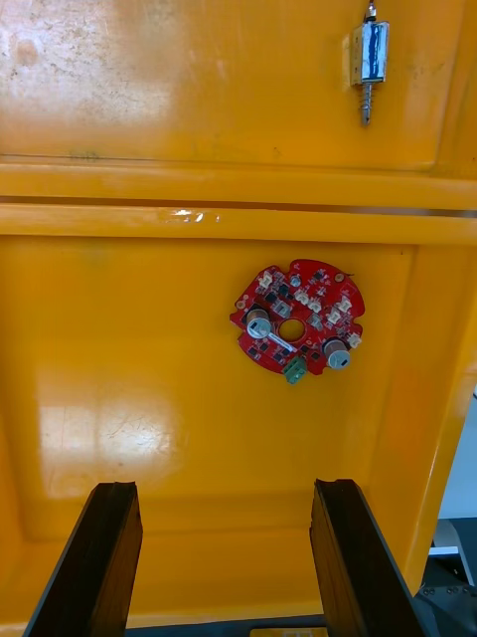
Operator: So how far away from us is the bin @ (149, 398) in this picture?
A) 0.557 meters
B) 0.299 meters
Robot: B) 0.299 meters
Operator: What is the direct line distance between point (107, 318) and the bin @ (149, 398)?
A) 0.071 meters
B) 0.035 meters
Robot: A) 0.071 meters
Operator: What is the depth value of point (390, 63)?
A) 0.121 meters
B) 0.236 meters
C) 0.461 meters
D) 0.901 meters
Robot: B) 0.236 meters
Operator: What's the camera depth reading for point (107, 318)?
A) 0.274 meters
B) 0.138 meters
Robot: A) 0.274 meters
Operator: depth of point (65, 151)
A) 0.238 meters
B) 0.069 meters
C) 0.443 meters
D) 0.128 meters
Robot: A) 0.238 meters
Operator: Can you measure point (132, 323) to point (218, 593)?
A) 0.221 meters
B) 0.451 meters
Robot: A) 0.221 meters
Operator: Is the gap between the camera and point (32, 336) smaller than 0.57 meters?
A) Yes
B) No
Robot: A) Yes
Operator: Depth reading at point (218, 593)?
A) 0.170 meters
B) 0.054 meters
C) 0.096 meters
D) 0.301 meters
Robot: D) 0.301 meters
